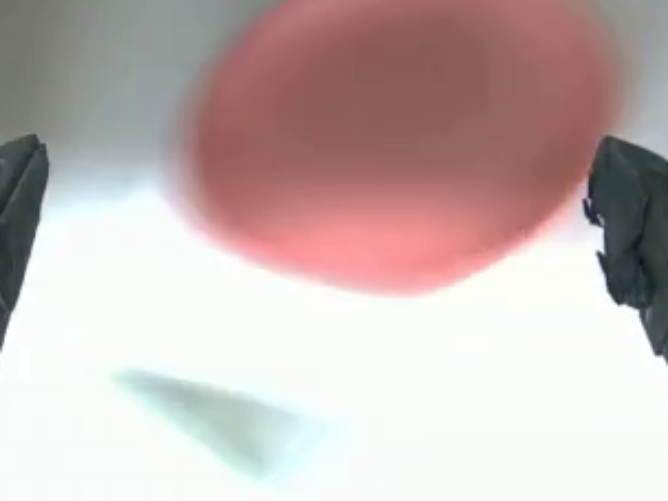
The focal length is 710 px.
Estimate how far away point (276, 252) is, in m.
0.27
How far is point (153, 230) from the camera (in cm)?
29.1
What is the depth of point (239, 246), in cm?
27.3
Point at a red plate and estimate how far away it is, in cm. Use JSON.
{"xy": [406, 109], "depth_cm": 27.7}
